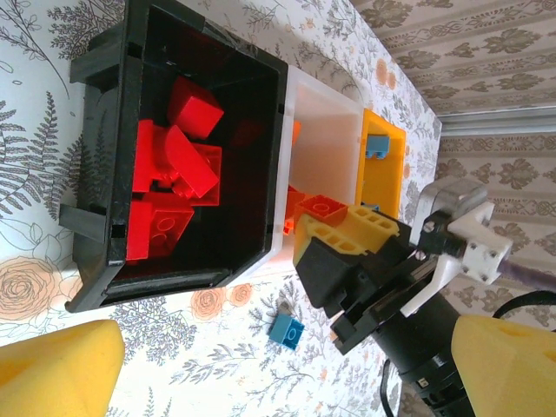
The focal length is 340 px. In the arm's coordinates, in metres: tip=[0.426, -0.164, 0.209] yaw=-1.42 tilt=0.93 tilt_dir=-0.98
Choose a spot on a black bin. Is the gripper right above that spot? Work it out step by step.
Black bin: pixel (165, 43)
Where the gripper would land: (106, 266)
Error right in the picture: about 0.050 m
Error up in the picture: about 0.124 m
Picture right, in the arm's axes = (cos(yaw), sin(yaw)) = (cos(-1.42), sin(-1.42)) = (0.150, -0.989)
Picture up, in the arm's axes = (-sin(yaw), cos(yaw)) = (0.989, 0.150)
Move = error right * picture right + error up * picture up = 0.050 * (0.150, -0.989) + 0.124 * (0.989, 0.150) = (0.130, -0.031) m
New position = tip + move = (0.426, -0.164) + (0.130, -0.031) = (0.556, -0.195) m
Length of the move = sqrt(0.130^2 + (-0.031)^2) = 0.134 m
Lined up (within 0.02 m)? 0.134 >= 0.02, so no
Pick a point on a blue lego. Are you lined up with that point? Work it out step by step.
Blue lego: pixel (287, 330)
Where the gripper would land: (106, 266)
Error right in the picture: about 0.216 m
Error up in the picture: about -0.133 m
Picture right, in the arm's axes = (cos(yaw), sin(yaw)) = (cos(-1.42), sin(-1.42)) = (0.150, -0.989)
Picture up, in the arm's axes = (-sin(yaw), cos(yaw)) = (0.989, 0.150)
Move = error right * picture right + error up * picture up = 0.216 * (0.150, -0.989) + (-0.133) * (0.989, 0.150) = (-0.099, -0.234) m
New position = tip + move = (0.426, -0.164) + (-0.099, -0.234) = (0.327, -0.398) m
Length of the move = sqrt((-0.099)^2 + (-0.234)^2) = 0.254 m
Lined up (within 0.02 m)? 0.254 >= 0.02, so no
